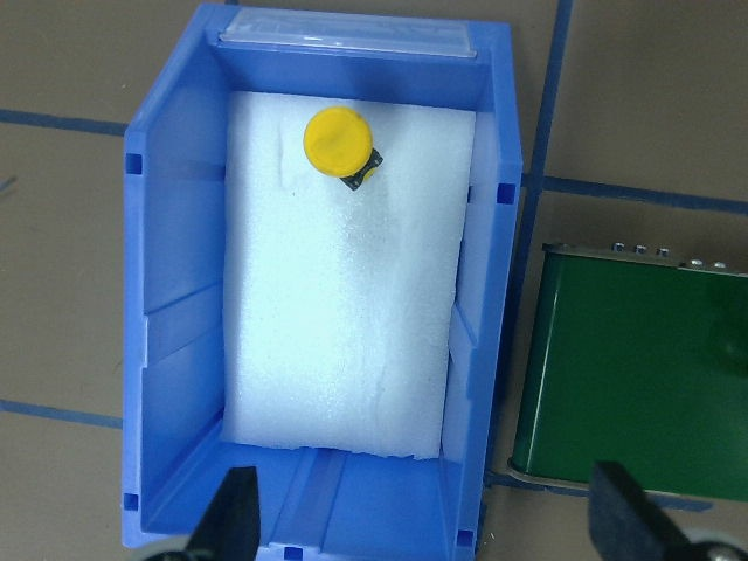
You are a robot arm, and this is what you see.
fingertips to the yellow button:
19 centimetres.
